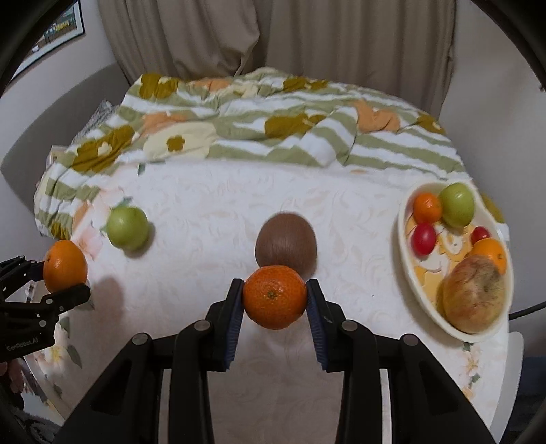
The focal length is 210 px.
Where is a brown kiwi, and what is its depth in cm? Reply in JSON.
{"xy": [287, 241], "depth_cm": 16.7}
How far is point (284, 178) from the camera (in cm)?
25.6
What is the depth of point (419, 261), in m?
0.18
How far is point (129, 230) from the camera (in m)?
0.18
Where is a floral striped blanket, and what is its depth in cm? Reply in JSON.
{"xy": [266, 114], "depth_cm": 64.1}
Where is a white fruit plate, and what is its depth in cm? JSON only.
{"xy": [452, 247], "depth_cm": 18.6}
